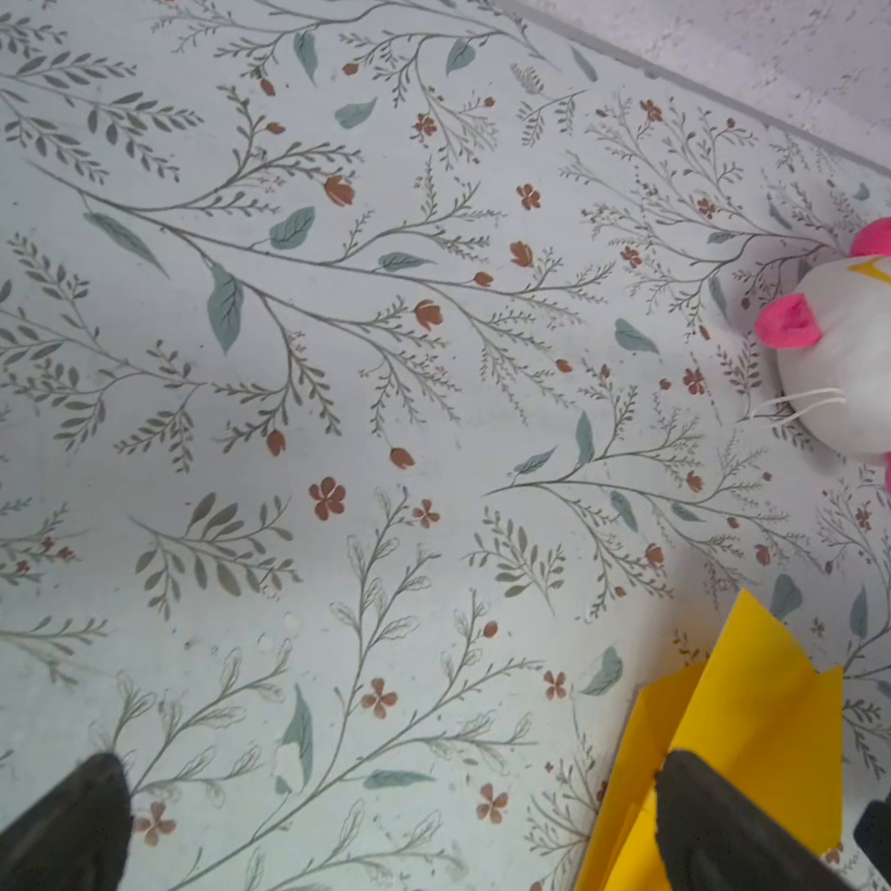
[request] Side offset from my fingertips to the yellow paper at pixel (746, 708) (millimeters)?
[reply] Right: 159 mm.
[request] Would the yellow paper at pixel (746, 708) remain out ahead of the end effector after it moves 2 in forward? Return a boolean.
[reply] True
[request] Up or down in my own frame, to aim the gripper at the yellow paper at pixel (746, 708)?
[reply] Down.
